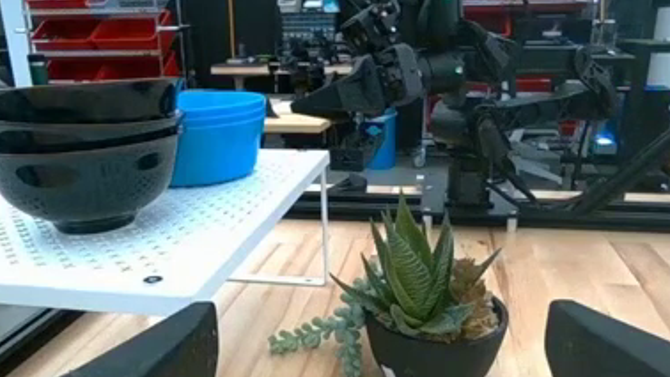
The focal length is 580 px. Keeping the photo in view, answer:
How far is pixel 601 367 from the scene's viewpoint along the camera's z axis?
0.087 m

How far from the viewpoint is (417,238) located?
1.220ft

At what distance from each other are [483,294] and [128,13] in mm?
4453

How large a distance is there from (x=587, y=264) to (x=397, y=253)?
0.363 meters

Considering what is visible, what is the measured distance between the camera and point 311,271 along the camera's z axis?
635 mm

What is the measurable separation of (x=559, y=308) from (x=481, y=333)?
28.9cm

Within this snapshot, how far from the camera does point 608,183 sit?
0.763 meters

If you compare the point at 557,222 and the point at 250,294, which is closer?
the point at 250,294

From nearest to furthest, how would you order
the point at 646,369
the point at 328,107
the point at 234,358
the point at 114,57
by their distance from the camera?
the point at 646,369 < the point at 234,358 < the point at 328,107 < the point at 114,57

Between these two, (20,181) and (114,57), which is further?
(114,57)

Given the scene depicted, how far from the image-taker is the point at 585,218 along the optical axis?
762 millimetres

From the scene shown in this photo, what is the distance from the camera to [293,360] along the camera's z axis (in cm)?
45.8

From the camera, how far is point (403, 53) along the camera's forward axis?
1.955 feet

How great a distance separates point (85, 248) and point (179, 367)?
0.263 metres

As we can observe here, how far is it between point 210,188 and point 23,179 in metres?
0.156

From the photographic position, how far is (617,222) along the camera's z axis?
75.1 cm

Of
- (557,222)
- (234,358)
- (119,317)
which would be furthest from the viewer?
(557,222)

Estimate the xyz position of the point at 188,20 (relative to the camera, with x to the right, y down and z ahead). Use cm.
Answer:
(-118.5, -135.5, 475.5)

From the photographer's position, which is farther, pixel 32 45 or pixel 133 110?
pixel 32 45

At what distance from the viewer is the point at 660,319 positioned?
1.681 ft

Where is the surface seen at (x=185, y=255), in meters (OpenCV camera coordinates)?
(-0.079, 0.036, 0.300)

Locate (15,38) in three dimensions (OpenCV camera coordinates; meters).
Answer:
(-2.618, -1.226, 4.769)

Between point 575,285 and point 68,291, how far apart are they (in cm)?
49.5
